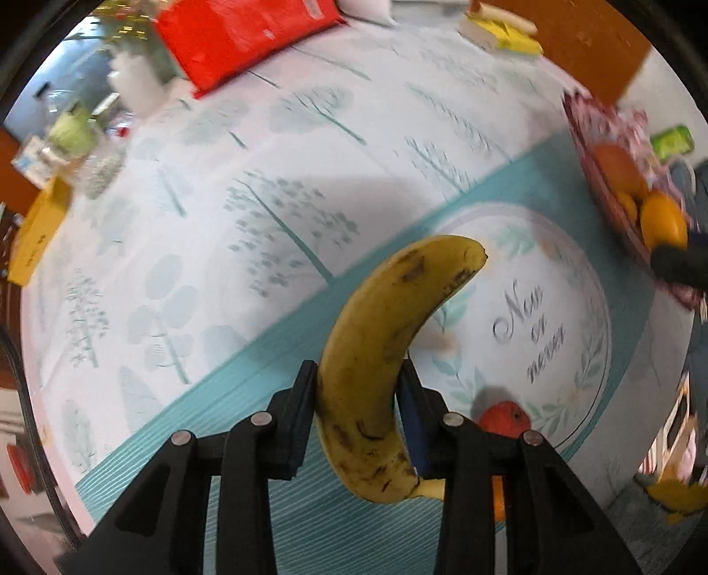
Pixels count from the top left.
What's the distance from my viewpoint to point <545, 356>? I need it in centimeters. Answer in a sentence.
=> The camera sees point <545, 356> at a depth of 15.6 cm.
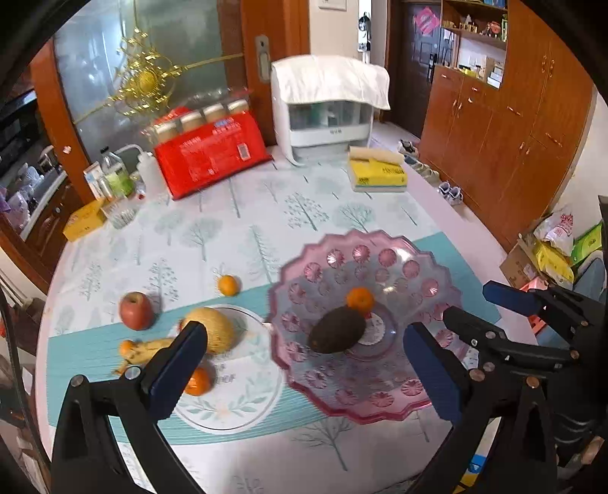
What's the distance from my viewpoint to point <386, 439>? I need it in centimeters. Answer in a sentence.
=> The camera sees point <386, 439> at a depth of 22.5 cm.
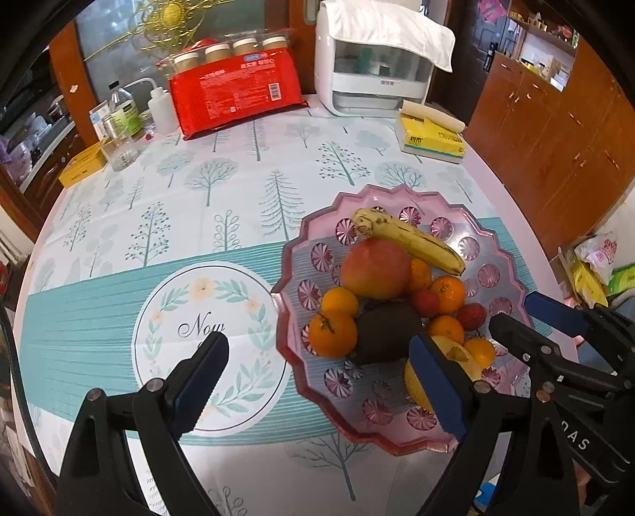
What's the distance from my viewpoint to point <198, 156>? I need it in centimeters. Answer in a sentence.
=> The camera sees point <198, 156> at a depth of 40.0 cm.
